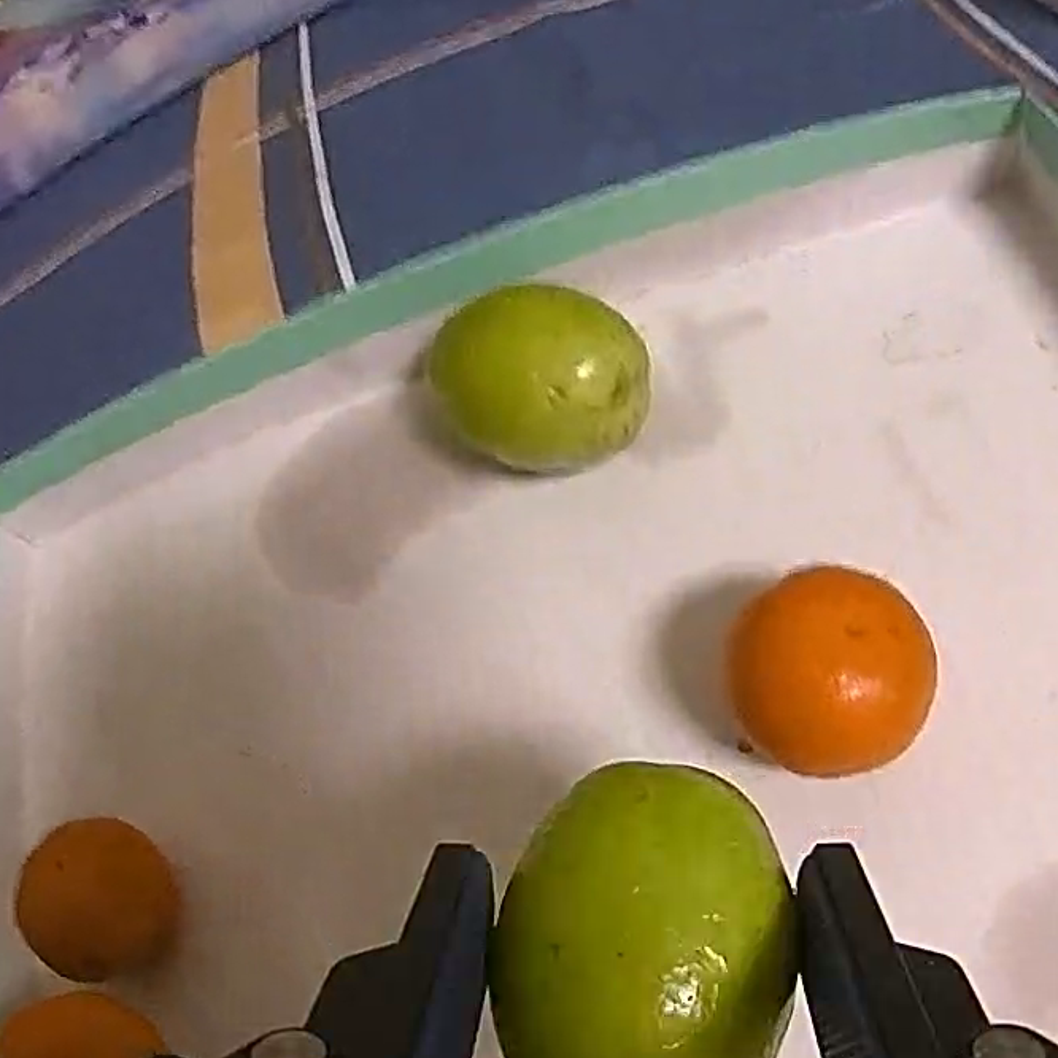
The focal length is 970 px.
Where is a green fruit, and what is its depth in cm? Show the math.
Pixel: (539, 377)
Edges: (537, 283), (537, 474)
Span in pixels = 474 − 283 = 191 px
Actual span ≈ 3.8 cm
Distance = focal length × actual span / span in pixels = 970 × 3.8 / 191 = 19.3 cm
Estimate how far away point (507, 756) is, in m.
0.187
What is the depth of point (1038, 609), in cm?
17.3
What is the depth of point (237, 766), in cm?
20.0
